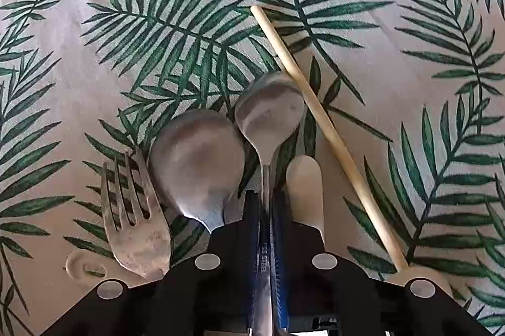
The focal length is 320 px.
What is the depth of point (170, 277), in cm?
7.1
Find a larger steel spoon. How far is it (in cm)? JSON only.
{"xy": [197, 160], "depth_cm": 12.5}
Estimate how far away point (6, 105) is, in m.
0.144
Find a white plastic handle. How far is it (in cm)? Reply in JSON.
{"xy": [306, 188], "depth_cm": 12.3}
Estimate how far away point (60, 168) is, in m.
0.133
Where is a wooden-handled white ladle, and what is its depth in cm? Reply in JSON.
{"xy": [328, 127], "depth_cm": 14.1}
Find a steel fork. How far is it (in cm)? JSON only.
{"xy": [133, 224], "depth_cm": 11.1}
